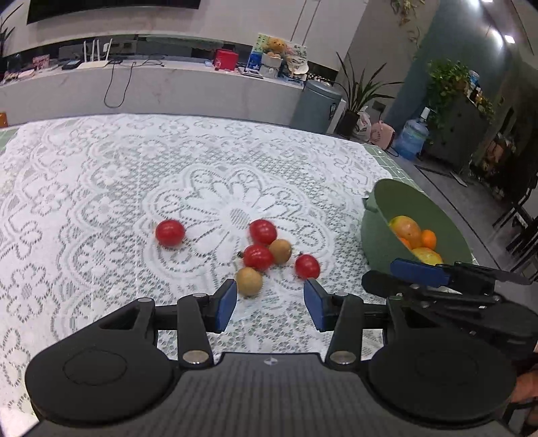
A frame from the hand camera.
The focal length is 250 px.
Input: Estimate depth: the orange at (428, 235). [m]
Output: 0.35 m
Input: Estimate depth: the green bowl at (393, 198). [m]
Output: 0.38 m
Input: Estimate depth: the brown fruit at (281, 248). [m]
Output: 0.27 m
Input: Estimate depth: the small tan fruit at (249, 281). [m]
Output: 0.23 m
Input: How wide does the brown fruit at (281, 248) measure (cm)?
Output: 2 cm
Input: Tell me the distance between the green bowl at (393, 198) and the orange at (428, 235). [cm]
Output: 9 cm
